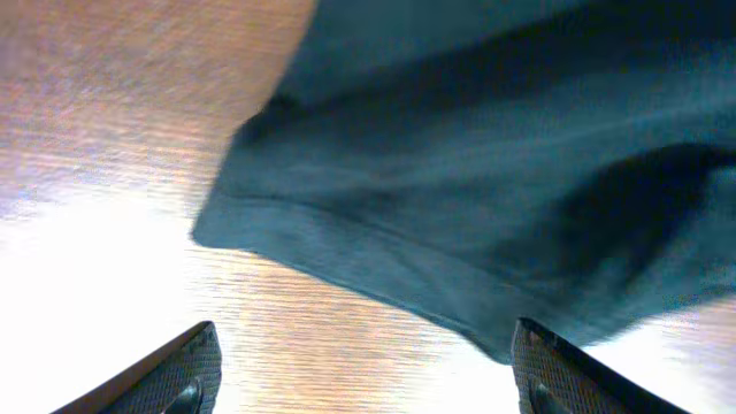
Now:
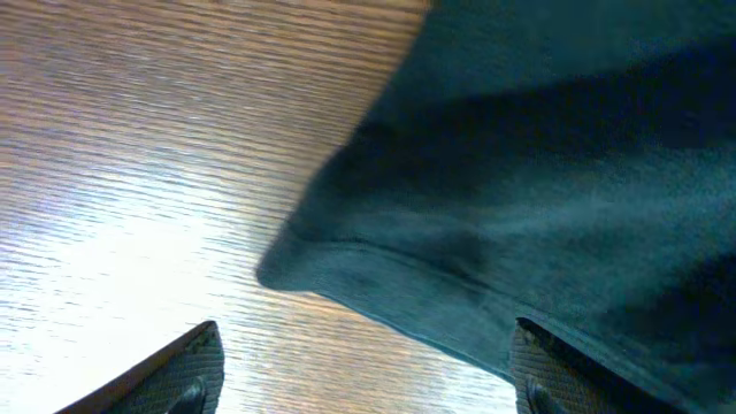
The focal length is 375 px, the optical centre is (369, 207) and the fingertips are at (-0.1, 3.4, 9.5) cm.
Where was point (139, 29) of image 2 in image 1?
[69, 23]
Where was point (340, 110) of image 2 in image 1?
[253, 87]
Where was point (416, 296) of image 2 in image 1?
[334, 246]
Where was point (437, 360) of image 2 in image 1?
[360, 305]
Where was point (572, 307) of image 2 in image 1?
[462, 245]
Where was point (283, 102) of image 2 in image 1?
[203, 83]
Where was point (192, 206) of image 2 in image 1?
[131, 180]
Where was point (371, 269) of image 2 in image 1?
[292, 224]
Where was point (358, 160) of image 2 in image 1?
[271, 128]
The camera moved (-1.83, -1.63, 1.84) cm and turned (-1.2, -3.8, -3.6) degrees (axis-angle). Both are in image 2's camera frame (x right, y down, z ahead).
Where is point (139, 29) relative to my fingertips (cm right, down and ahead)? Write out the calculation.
In image 1: (69, 23)
Lens distortion: small
Corrected for the turn = (69, 23) rotated by (1.2, 3.8, 3.6) degrees = (117, 5)
Parallax in y = 5 − 29 = -24 px
Pixels from centre = 5 − 207 = -202 px
Depth = (focal length × move down − pixels from centre × move ahead) / parallax = (375 × (-1.63) − (-202) × 1.84) / (-24) = (-611.25 − (-371.68)) / (-24) = -239.57 / (-24) = 10.0 cm
Right of the camera = (x − centre x) × depth / focal length = (139 − 369) × 10.0 / 375 = -6.1 cm
Down from the camera = (y − centre y) × depth / focal length = (29 − 207) × 10.0 / 375 = -4.7 cm
From the fingertips = (right, down, depth) − fingertips = (-6.1, -4.7, 10.0) − (-0.1, 3.4, 9.5) = (-6.0, -8.1, 0.5) cm
Is that point where the fingertips would close? no
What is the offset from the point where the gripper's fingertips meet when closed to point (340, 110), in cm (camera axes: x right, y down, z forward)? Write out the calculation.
In image 1: (253, 87)
Lens distortion: small
Corrected for the turn = (253, 87) rotated by (1.2, 3.8, 3.6) degrees = (287, 74)
Parallax in x = 287 − 340 = -53 px
Pixels from centre = 287 − 369 = -82 px
Depth = (focal length × move right − pixels from centre × move ahead) / parallax = (375 × (-1.83) − (-82) × 1.84) / (-53) = (-686.25 − (-150.88)) / (-53) = -535.37 / (-53) = 10.1 cm
Right of the camera = (x − centre x) × depth / focal length = (340 − 369) × 10.1 / 375 = -0.8 cm
Down from the camera = (y − centre y) × depth / focal length = (110 − 207) × 10.1 / 375 = -2.6 cm
From the fingertips = (right, down, depth) − fingertips = (-0.8, -2.6, 10.1) − (-0.1, 3.4, 9.5) = (-0.7, -6.0, 0.6) cm
Is that point where the fingertips would close? no
